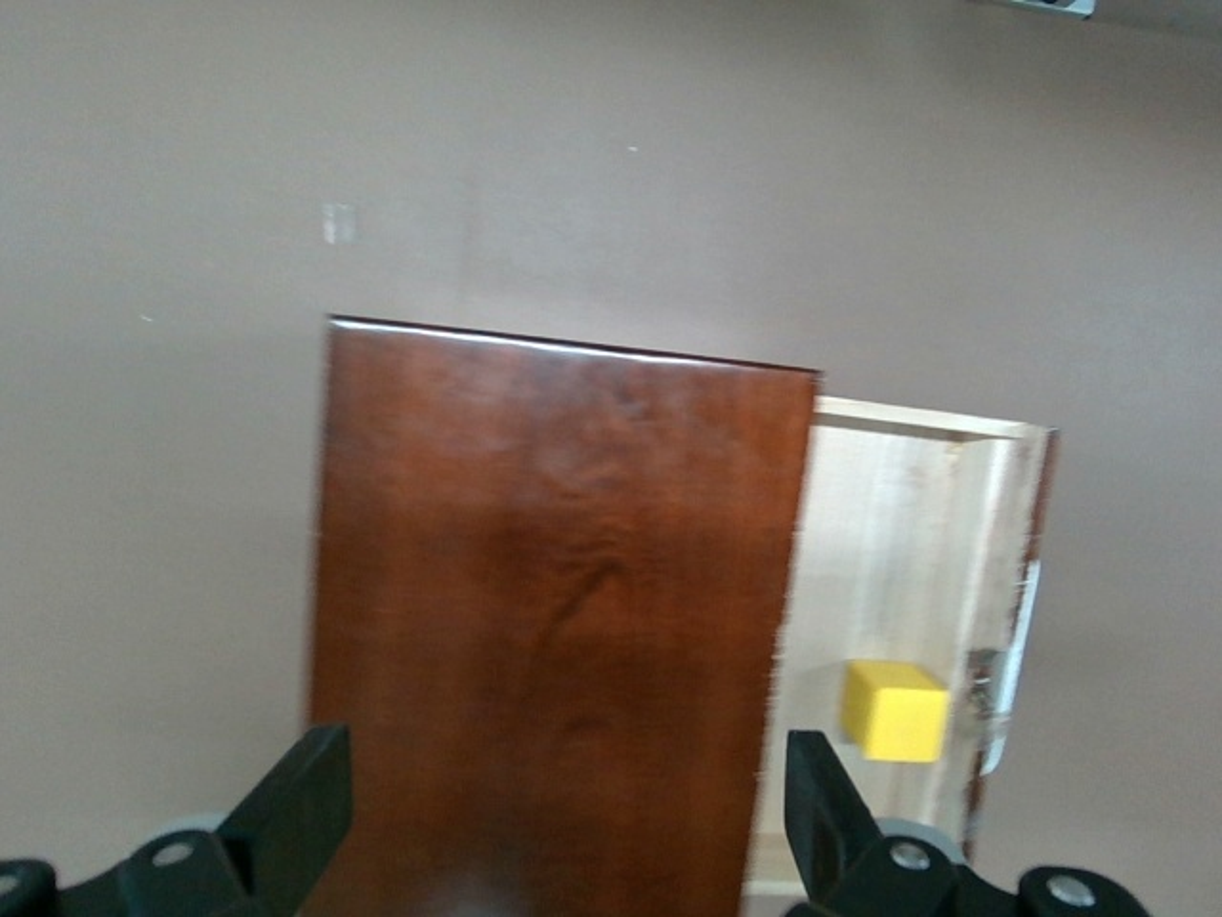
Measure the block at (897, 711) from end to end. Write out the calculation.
Real size ≈ 6.7 cm
Opposite edges: (842, 709), (947, 714)
Size in pixels = √((947 - 842)² + (714 - 709)²) = 105 px
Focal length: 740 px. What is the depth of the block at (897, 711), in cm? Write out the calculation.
Depth = focal length × real size / size in pixels = 740 × 6.7 / 105 = 47.2 cm
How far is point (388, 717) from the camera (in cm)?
40.1
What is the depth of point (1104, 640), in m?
0.657
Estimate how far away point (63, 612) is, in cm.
58.5
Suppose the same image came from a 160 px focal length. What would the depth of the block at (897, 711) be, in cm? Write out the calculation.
Depth = focal length × real size / size in pixels = 160 × 6.7 / 105 = 10.2 cm
